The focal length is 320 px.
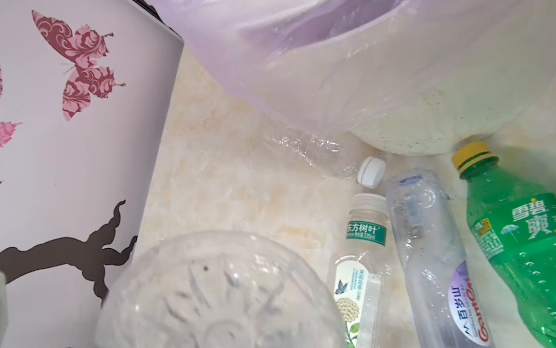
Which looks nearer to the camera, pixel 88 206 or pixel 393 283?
pixel 393 283

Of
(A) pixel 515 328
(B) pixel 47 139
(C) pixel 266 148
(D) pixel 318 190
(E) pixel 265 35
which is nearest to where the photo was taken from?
(E) pixel 265 35

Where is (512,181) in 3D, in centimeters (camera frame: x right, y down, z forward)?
(18.8, 0.7, 29.2)

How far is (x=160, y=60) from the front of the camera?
0.732 m

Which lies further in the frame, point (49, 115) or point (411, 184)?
point (49, 115)

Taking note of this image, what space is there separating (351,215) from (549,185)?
0.168 m

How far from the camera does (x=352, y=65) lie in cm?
17.7

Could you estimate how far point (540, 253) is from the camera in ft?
0.855

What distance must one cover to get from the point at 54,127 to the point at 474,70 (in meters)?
0.635

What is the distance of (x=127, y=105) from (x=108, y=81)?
0.192ft

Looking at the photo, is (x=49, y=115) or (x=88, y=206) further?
(x=88, y=206)

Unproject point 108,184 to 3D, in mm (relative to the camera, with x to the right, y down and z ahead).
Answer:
(-364, 21, 650)

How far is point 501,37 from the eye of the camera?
0.209 meters

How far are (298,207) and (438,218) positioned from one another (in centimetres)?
17.8

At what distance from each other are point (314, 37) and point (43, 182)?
0.599m

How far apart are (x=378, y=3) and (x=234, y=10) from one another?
0.064 metres

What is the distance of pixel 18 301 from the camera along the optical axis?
525 mm

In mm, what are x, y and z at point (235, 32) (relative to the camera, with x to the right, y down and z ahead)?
(-23, -66, 165)

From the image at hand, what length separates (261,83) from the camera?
0.194 meters

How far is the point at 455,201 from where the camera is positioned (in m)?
0.354

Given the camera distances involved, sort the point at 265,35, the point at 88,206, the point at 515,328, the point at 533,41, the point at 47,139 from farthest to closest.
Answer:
the point at 88,206 → the point at 47,139 → the point at 515,328 → the point at 533,41 → the point at 265,35

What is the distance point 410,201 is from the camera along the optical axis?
1.127ft

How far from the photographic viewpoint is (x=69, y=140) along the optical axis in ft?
1.915
